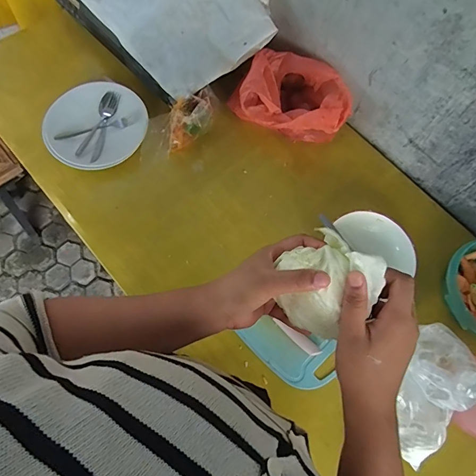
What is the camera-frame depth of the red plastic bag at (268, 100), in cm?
79.1
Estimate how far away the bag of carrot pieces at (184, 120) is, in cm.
74.6
